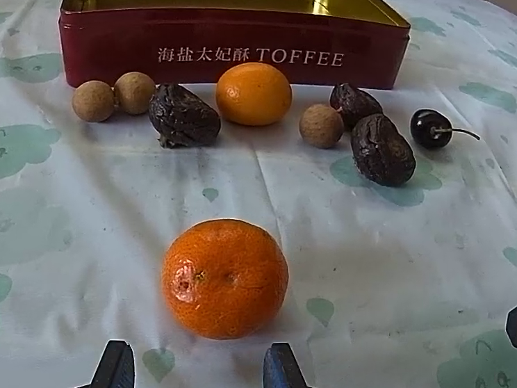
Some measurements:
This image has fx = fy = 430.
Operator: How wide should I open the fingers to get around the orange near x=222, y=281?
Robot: Around 4.1 cm, I'd say.
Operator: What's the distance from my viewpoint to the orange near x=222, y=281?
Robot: Its depth is about 13.3 cm.
